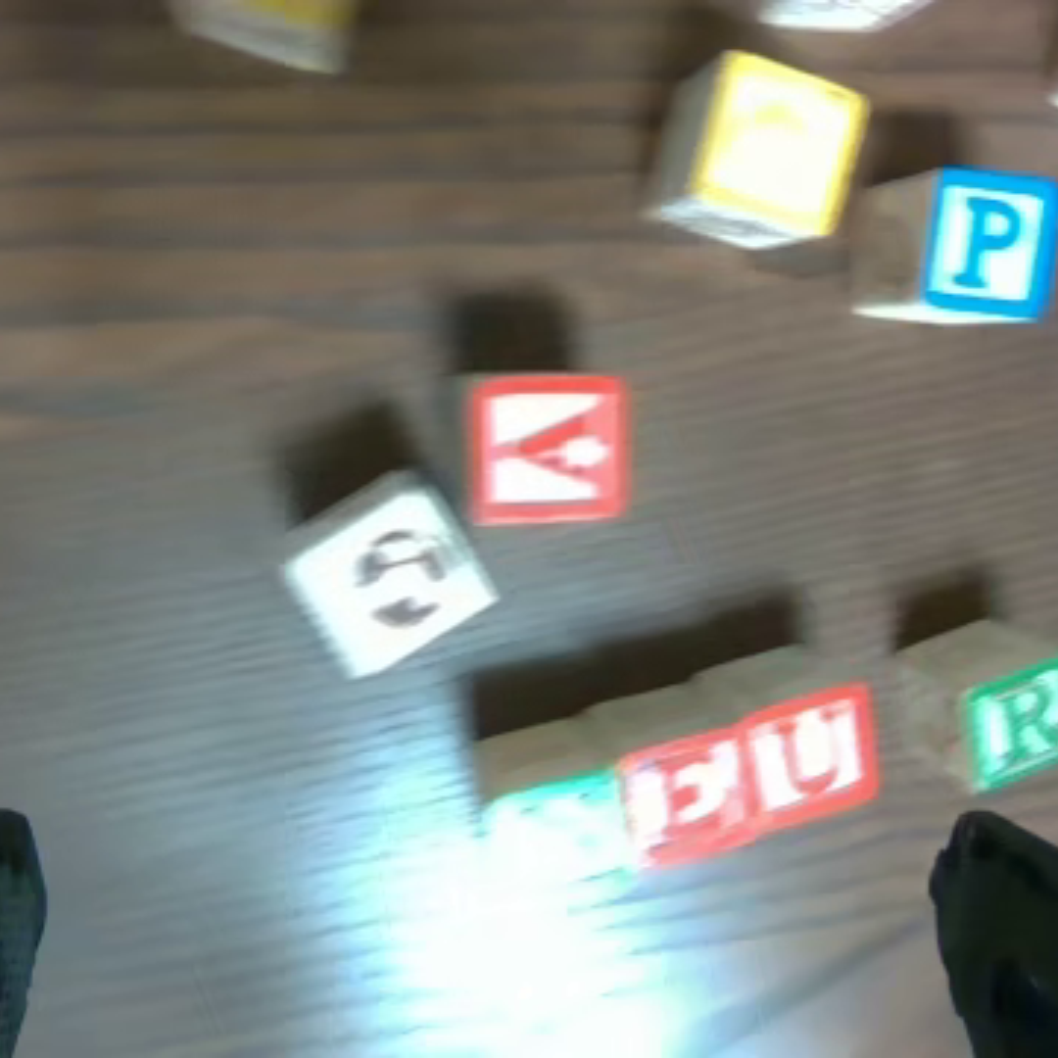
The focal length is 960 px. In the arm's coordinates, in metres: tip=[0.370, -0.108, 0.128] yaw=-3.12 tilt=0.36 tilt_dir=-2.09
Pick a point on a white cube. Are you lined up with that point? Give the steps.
White cube: at (386, 574)
Going straight down, the gripper lands at: (378, 617)
Offset right in the picture ~ 0.001 m
Offset up in the picture ~ 0.009 m
Picture right, in the arm's axes = (cos(yaw), sin(yaw)) = (cos(-3.12), sin(-3.12)) = (-1.000, -0.022)
Picture up, in the arm's axes = (-sin(yaw), cos(yaw)) = (0.022, -1.000)
Move = offset right * picture right + offset up * picture up = 0.001 * (-1.000, -0.022) + 0.009 * (0.022, -1.000) = (-0.001, -0.009) m
New position = tip + move = (0.370, -0.108) + (-0.001, -0.009) = (0.369, -0.117) m
Distance to move = sqrt((-0.001)**2 + (-0.009)**2) = 0.009 m
Lined up (within 0.02 m)? 0.009 < 0.02, so yes
